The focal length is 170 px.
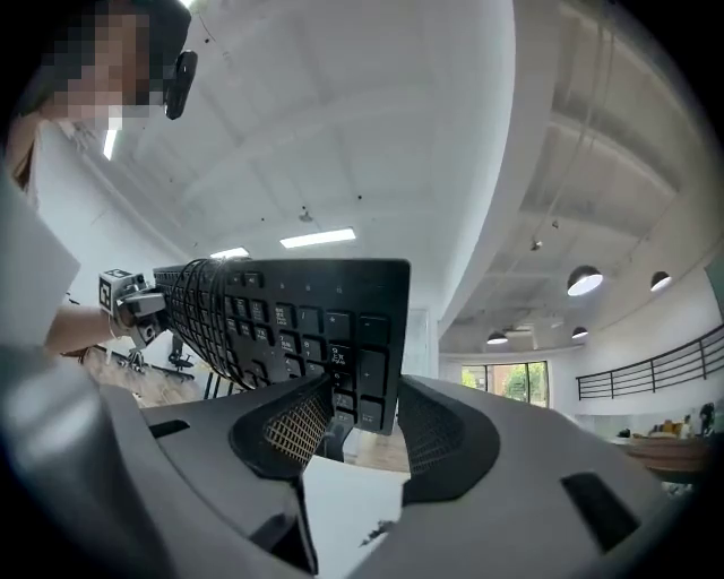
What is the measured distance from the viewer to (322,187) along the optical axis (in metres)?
2.451

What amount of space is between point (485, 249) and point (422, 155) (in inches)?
64.82

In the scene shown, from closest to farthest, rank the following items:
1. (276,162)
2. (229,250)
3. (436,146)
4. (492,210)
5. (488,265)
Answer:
(492,210)
(488,265)
(436,146)
(276,162)
(229,250)

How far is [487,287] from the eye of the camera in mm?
3500

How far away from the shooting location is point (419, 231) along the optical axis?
2.858m

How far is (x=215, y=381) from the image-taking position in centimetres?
277.8

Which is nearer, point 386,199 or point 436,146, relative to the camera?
point 436,146

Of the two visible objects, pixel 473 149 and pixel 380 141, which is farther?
pixel 380 141

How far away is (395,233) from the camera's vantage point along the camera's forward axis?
3015 millimetres

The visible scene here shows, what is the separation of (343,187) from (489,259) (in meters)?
2.291

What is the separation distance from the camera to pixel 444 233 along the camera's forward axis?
7.866 ft

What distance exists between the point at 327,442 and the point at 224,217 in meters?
4.578

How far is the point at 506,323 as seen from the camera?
4.276m

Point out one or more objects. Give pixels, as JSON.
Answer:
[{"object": "keyboard", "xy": [293, 318]}]

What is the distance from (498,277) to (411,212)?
242.9 cm

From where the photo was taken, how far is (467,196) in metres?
1.243

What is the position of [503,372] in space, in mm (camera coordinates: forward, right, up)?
(4332, 4576, -2542)

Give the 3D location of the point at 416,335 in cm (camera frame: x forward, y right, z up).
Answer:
(270.2, 88.8, -67.5)
